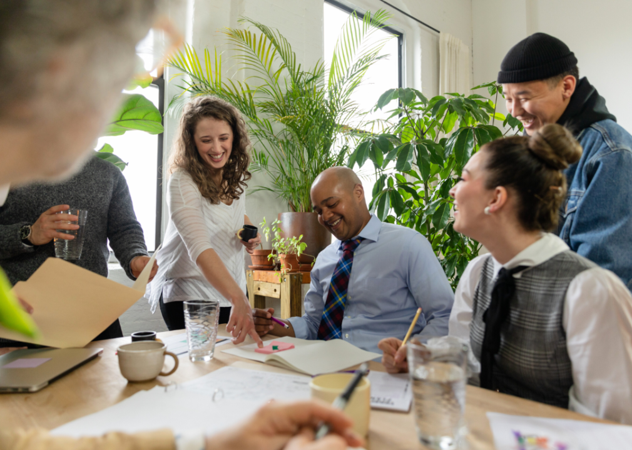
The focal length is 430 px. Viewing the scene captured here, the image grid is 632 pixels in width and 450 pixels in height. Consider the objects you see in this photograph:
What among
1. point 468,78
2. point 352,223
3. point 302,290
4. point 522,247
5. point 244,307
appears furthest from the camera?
point 468,78

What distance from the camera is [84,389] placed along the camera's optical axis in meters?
0.91

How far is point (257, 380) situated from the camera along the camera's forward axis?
0.95 meters

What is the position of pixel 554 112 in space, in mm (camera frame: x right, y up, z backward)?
(764, 361, -1380)

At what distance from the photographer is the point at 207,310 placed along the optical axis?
1126 mm

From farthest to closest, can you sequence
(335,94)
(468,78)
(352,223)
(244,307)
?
(468,78), (335,94), (352,223), (244,307)

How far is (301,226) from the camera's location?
122 inches

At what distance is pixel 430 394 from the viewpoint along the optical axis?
0.67 meters

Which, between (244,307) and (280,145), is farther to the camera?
(280,145)

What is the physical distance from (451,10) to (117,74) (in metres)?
6.05

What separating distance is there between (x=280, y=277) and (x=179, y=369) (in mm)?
1756

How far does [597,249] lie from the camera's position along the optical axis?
117cm

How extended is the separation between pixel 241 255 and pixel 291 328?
506mm

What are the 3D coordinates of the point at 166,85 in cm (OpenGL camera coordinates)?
(-116, 108, -333)

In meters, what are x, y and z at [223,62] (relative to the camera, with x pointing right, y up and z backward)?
(-0.71, 1.24, -3.29)

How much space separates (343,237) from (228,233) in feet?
1.59

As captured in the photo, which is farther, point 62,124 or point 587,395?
point 587,395

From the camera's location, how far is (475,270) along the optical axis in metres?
1.21

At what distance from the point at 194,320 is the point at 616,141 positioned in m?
1.28

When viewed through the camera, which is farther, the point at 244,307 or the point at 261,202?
the point at 261,202

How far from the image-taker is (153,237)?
329 cm

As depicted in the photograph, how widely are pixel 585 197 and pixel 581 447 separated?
82 centimetres

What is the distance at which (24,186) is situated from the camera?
1422 millimetres
